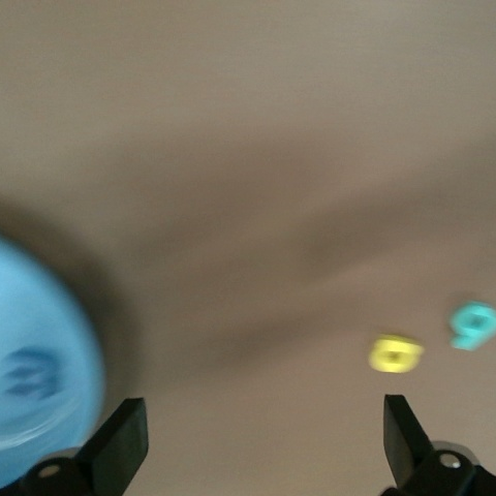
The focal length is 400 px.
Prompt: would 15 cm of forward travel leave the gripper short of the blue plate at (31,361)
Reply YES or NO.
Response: NO

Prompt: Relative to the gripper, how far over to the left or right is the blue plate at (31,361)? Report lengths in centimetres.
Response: left 15.5 cm

